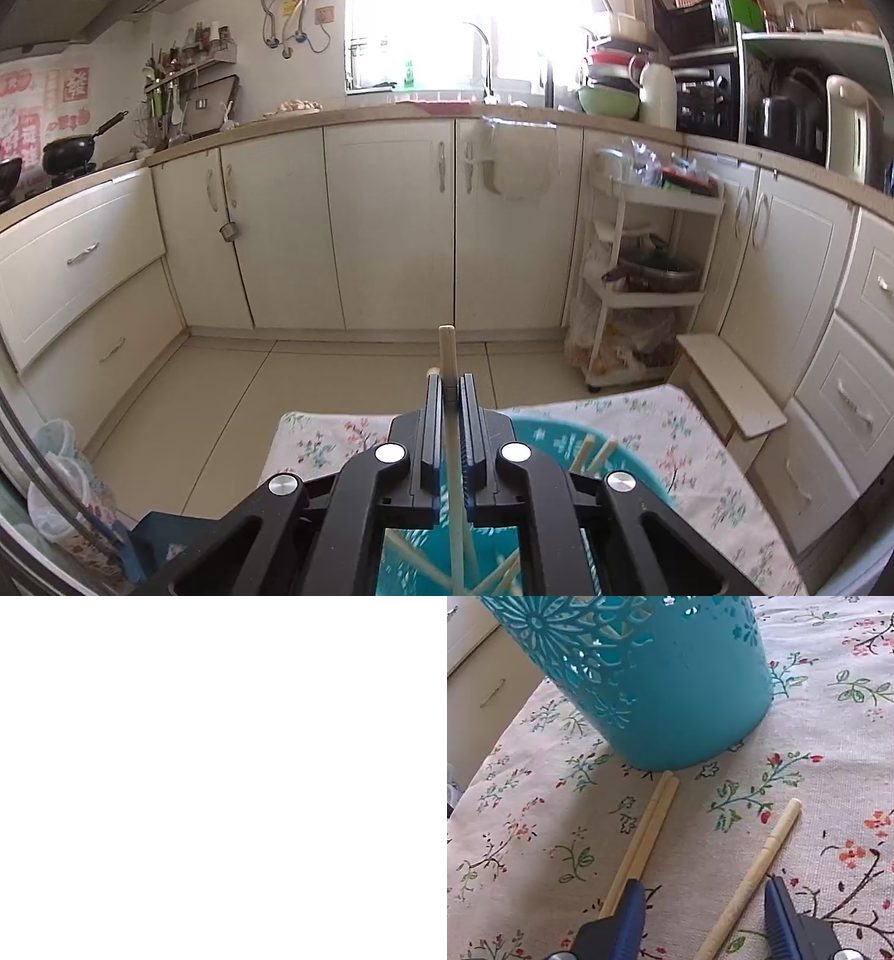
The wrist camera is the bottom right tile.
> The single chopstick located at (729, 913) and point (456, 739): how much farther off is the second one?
98.7cm
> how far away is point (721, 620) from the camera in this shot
14.6cm
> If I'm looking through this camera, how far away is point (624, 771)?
21.3cm
